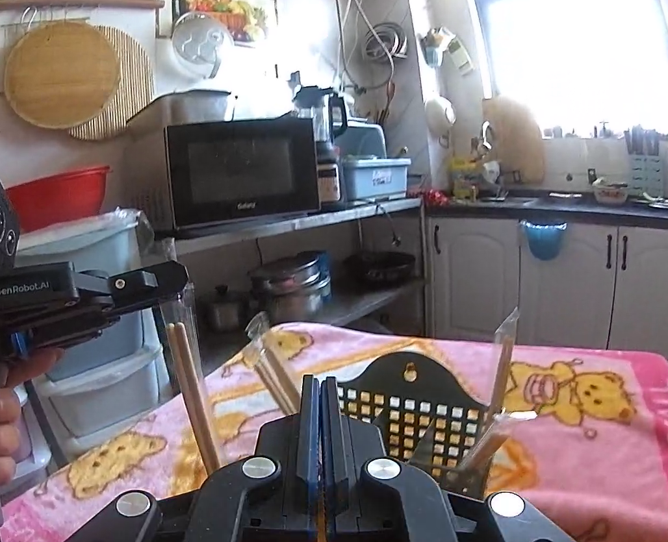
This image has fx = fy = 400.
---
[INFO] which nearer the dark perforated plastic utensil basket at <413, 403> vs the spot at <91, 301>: the spot at <91, 301>
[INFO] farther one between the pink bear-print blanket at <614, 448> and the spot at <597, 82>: the spot at <597, 82>
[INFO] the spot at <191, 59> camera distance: 3.9 feet
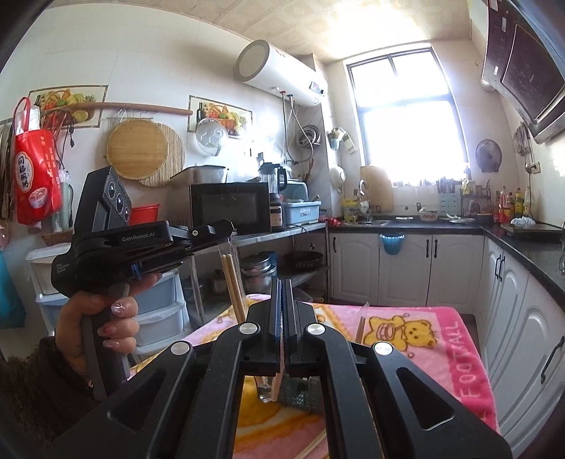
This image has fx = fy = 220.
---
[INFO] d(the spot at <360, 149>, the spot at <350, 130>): 0.8 feet
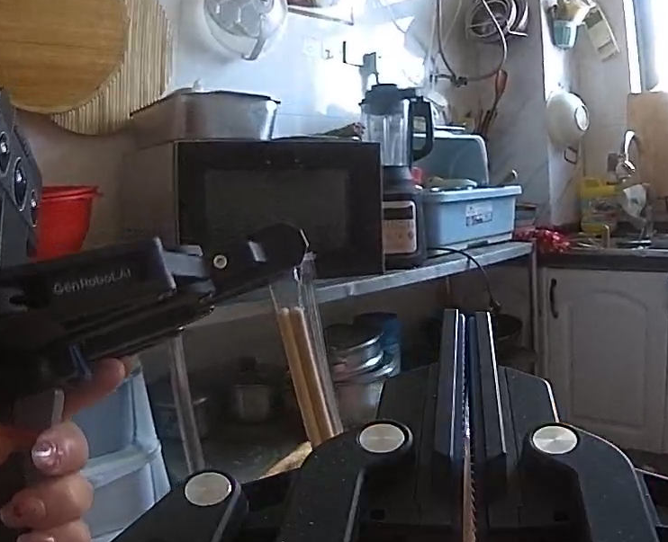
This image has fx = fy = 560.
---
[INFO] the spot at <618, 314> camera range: 4.8 feet
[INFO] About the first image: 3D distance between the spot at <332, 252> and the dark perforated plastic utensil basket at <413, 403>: 5.0 feet
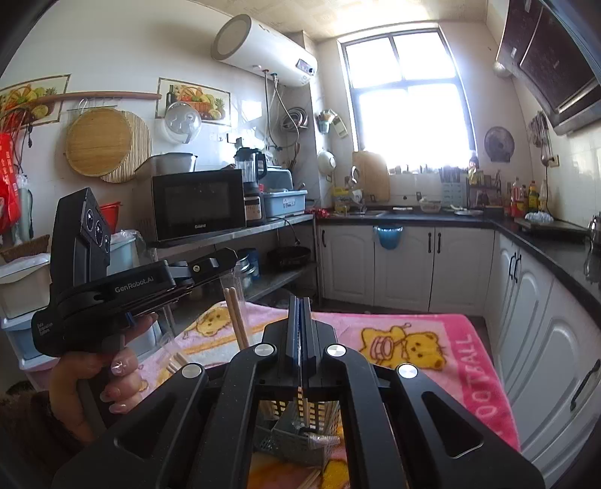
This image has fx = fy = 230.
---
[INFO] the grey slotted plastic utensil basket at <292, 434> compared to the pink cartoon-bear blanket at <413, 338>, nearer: the grey slotted plastic utensil basket
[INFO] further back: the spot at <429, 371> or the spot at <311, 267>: the spot at <311, 267>
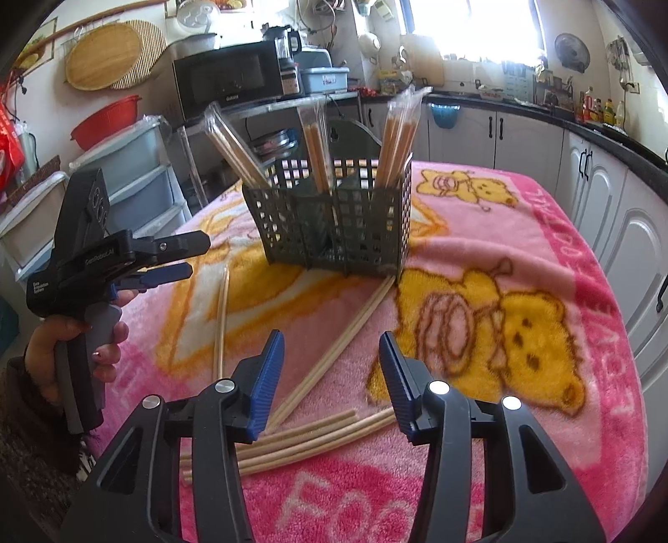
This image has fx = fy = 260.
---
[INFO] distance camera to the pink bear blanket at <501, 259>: 0.8 feet
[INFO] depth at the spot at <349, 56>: 4.5 feet
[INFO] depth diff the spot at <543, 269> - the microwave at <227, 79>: -1.4 feet
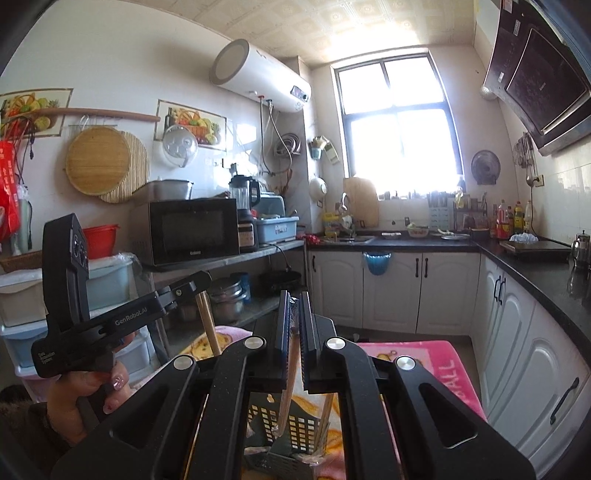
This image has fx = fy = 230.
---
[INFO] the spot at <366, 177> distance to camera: 6.5 feet
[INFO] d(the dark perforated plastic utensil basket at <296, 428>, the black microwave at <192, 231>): 2.7 feet
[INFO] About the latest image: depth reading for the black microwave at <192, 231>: 2.9 feet
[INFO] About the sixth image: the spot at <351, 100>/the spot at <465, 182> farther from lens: the spot at <351, 100>
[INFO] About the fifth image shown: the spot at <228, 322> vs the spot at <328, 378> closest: the spot at <328, 378>
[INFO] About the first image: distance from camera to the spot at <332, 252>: 6.0 feet
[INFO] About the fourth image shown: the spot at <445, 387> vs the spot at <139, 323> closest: the spot at <139, 323>
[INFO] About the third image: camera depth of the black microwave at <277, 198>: 3.2 feet
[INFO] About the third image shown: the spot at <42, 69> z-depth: 3.3 feet
